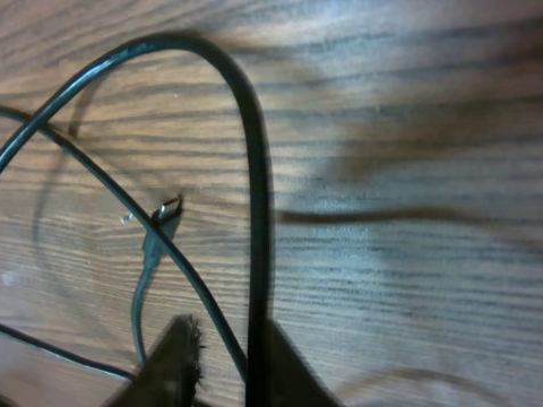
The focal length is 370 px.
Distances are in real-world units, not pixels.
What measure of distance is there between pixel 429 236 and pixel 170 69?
0.307ft

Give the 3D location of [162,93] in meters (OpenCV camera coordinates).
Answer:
(-0.036, -0.037, 0.119)

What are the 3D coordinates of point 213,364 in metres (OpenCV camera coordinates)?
(-0.032, 0.087, 0.196)

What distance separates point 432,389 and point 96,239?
0.160 m

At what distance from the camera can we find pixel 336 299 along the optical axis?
138mm

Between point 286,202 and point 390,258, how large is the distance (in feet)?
0.122

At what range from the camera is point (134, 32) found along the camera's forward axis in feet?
0.363

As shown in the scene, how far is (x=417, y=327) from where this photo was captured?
0.431 ft

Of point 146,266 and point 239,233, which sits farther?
point 146,266

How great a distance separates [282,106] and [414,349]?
3.87 inches

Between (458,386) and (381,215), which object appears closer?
(381,215)

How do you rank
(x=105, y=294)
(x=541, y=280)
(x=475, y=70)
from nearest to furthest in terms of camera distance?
1. (x=475, y=70)
2. (x=541, y=280)
3. (x=105, y=294)

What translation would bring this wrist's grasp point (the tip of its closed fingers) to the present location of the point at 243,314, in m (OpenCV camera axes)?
(-0.003, 0.015, 0.070)

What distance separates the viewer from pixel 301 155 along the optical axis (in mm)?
113

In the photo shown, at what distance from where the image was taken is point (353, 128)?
4.06 inches

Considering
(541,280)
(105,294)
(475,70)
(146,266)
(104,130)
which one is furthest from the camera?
(105,294)

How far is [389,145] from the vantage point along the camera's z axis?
0.336ft

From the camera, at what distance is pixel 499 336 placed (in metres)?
0.121

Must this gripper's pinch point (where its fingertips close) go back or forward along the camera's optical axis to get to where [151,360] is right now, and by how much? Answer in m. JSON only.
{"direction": "back", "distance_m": 0.026}

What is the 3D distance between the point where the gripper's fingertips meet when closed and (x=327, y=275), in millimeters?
50

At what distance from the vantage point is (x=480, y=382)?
134 mm

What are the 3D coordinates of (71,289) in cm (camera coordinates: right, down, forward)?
(-12.3, 5.3, 21.4)

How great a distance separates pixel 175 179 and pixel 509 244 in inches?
4.19

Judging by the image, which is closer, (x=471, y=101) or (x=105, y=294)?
(x=471, y=101)

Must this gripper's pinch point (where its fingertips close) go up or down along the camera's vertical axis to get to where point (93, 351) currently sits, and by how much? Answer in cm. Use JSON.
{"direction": "down", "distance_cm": 7.1}

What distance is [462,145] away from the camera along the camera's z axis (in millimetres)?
96

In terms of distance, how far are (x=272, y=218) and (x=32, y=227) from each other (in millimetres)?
151
